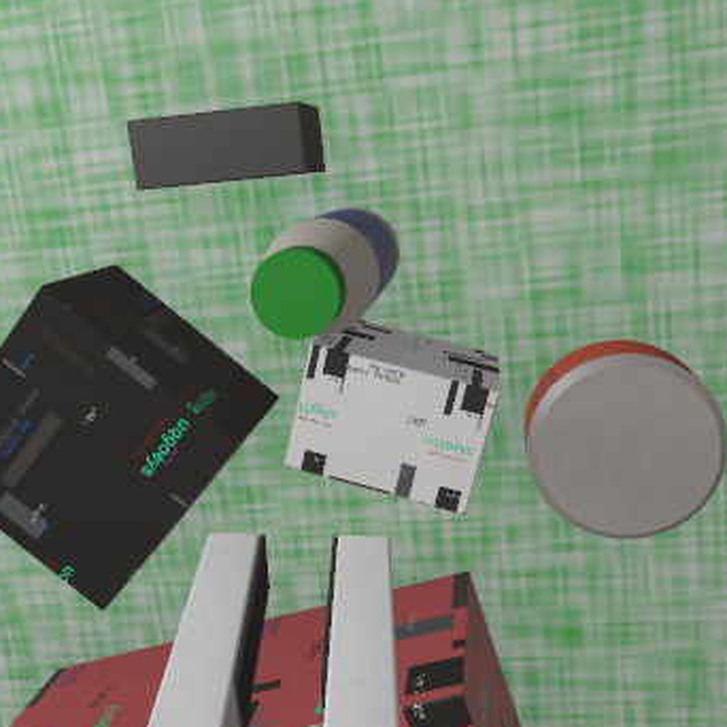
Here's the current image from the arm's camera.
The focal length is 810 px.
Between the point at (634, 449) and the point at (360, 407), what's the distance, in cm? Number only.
12.0

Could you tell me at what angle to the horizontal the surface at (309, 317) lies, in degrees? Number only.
0

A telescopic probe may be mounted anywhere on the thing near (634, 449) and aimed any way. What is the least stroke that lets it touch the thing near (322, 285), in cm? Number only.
8.3

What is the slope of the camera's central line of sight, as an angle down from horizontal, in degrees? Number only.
73

